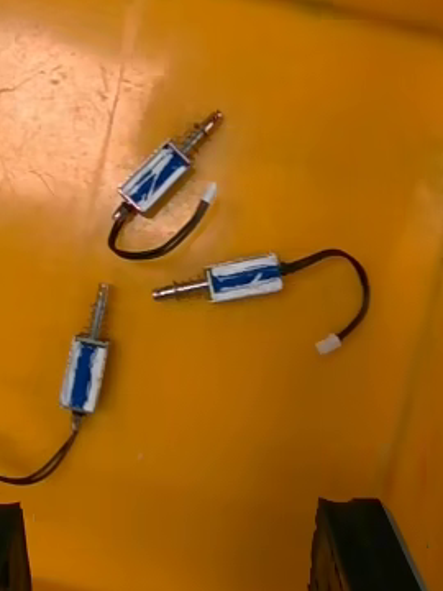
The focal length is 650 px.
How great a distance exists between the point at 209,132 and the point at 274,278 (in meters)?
0.067

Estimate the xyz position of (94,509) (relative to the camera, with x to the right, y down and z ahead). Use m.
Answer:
(-0.055, 0.091, 0.286)

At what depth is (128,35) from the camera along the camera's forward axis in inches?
10.45

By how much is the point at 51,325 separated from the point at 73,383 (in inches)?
1.09

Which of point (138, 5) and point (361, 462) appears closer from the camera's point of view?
point (138, 5)

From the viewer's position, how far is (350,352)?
0.283 metres

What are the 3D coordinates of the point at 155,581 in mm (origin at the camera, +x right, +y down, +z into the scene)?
(-29, 122, 290)

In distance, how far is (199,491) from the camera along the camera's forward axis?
0.287 metres

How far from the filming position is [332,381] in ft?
0.932

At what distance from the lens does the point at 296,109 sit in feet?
0.892

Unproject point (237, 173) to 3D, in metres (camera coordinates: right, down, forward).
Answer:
(0.007, -0.052, 0.273)

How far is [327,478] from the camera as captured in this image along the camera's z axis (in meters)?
0.288

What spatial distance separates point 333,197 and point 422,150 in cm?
4.3

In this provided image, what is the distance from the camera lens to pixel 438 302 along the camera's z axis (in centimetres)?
28.0

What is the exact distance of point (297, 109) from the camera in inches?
10.71

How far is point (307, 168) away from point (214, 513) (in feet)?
0.500

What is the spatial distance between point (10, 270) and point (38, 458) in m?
0.082

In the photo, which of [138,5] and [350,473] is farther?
[350,473]

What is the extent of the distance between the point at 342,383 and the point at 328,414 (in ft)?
0.047

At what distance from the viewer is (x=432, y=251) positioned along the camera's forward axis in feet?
0.920
